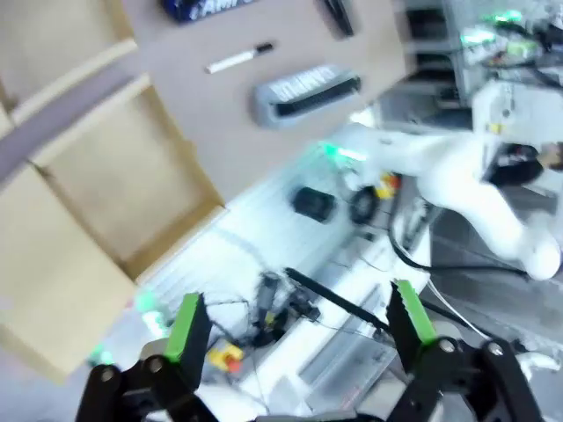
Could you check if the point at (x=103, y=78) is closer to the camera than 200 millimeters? No
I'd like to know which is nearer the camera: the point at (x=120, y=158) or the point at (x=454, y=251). The point at (x=120, y=158)
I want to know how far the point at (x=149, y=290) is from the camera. Around 680 millimeters
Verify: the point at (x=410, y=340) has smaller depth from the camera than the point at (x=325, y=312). Yes
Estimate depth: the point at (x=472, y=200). Around 667 millimeters
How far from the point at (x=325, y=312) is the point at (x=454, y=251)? Around 2439 millimeters
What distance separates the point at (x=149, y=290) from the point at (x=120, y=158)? Around 360 millimeters
